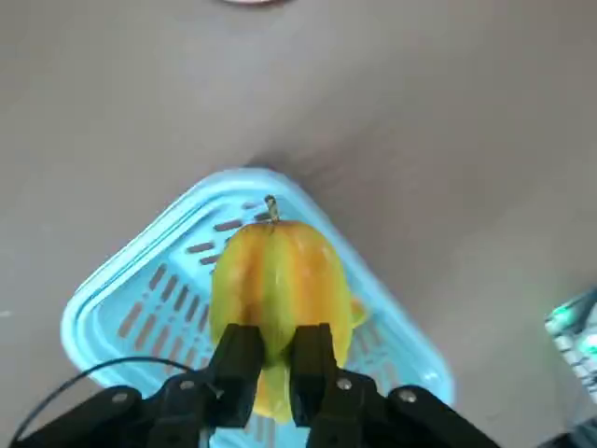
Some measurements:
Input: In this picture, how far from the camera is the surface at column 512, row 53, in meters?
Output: Roughly 0.395 meters.
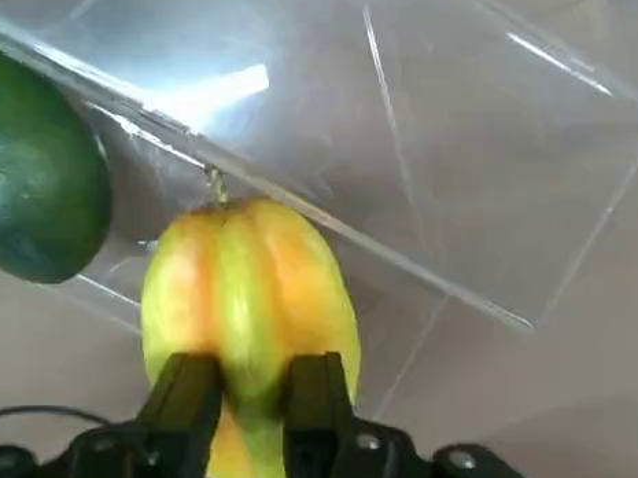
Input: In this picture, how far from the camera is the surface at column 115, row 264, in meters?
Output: Roughly 0.239 meters.
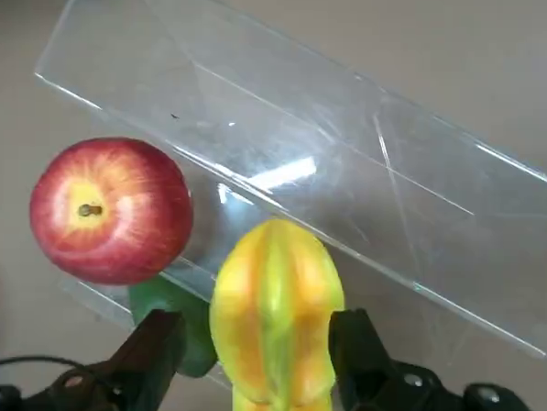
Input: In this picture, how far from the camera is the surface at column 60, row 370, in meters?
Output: Roughly 0.346 meters.
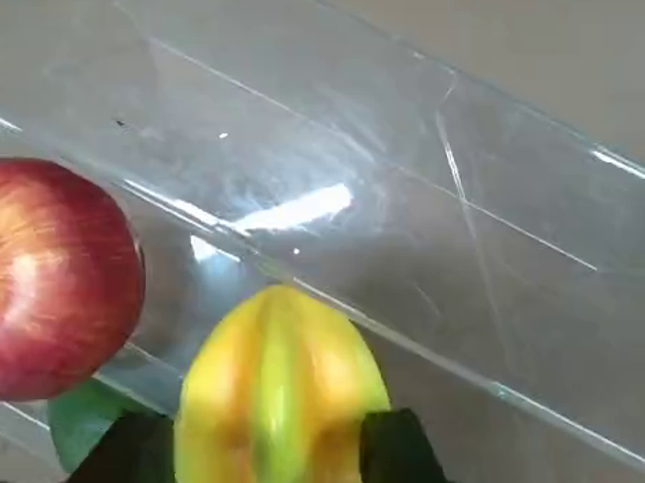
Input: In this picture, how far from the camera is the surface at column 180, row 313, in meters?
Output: Roughly 0.305 meters.
